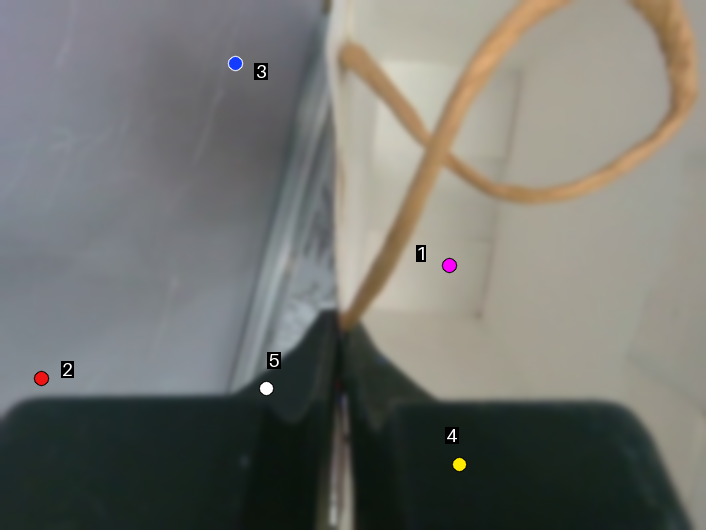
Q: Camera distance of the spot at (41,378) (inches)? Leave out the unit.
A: 7.6
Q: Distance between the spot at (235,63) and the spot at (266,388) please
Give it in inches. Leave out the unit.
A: 9.6
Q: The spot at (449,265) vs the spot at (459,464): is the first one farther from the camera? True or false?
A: True.
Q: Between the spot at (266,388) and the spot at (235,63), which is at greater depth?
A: spot at (235,63)
